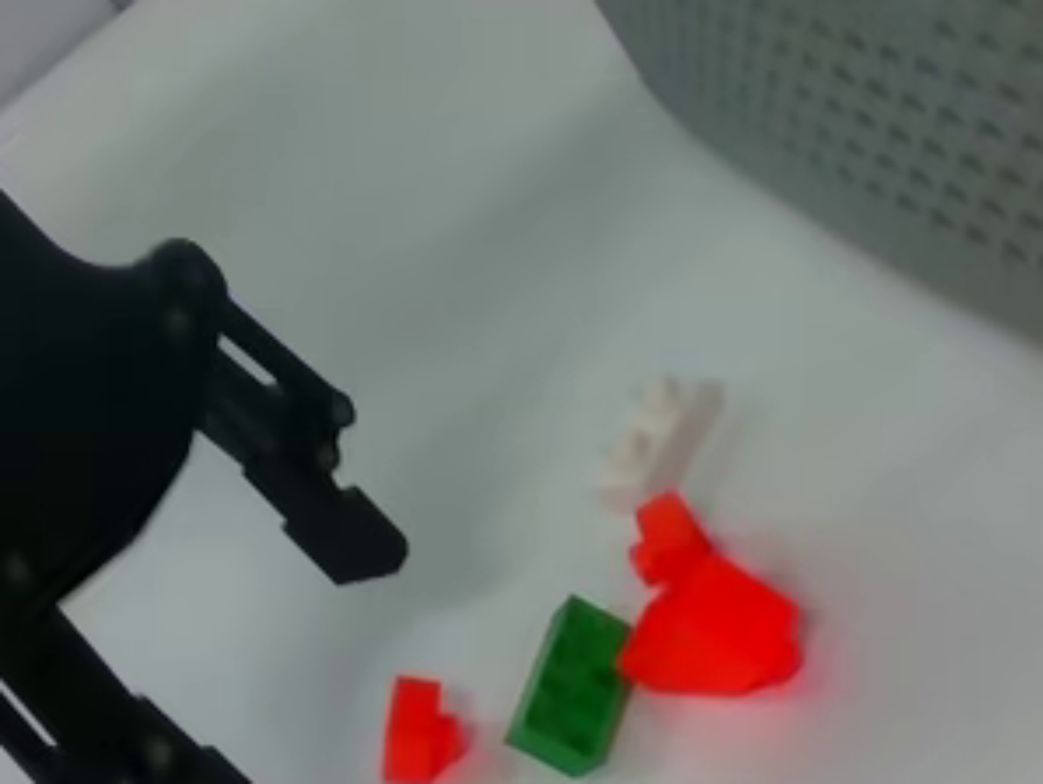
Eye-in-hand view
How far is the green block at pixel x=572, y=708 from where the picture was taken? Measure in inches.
15.7 inches from the camera.
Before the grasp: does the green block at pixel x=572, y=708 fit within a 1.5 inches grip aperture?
yes
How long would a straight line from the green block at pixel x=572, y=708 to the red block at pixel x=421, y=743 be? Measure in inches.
approx 1.3 inches
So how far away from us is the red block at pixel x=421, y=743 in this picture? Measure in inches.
Looks like 16.3 inches.
